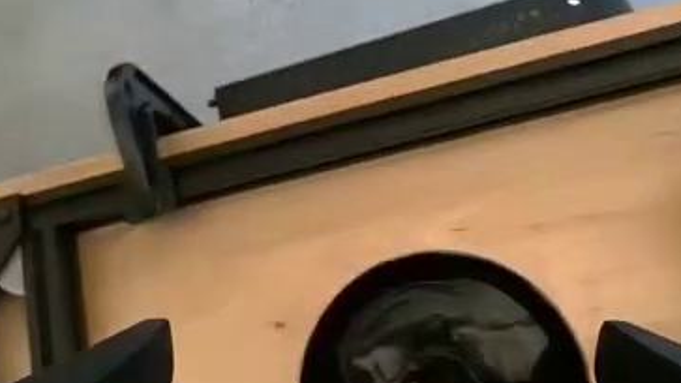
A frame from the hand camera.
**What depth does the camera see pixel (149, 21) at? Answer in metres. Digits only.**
1.335

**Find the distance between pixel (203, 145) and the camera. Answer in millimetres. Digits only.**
287

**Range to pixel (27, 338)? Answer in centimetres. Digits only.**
27.6

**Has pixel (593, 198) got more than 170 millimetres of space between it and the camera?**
yes

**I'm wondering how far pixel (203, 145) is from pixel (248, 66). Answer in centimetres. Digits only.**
101.7

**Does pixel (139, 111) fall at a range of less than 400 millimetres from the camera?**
yes

